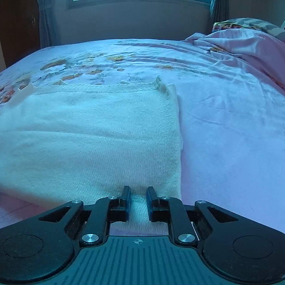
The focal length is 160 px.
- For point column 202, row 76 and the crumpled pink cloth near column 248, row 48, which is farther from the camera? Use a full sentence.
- Ranking point column 202, row 76 and the crumpled pink cloth near column 248, row 48 by depth, the farther comes out as the crumpled pink cloth near column 248, row 48.
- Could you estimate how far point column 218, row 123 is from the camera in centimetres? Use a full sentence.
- Point column 218, row 123 has a depth from the camera of 24.7 cm.
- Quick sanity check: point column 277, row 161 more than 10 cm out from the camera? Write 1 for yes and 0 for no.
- 1
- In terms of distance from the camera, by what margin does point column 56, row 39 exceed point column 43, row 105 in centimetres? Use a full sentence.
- The depth of point column 56, row 39 exceeds that of point column 43, row 105 by 119.1 cm.
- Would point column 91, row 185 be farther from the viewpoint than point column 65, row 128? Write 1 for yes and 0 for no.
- 0
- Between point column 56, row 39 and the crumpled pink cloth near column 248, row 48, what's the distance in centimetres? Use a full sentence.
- Going straight from point column 56, row 39 to the crumpled pink cloth near column 248, row 48 covers 193.9 cm.
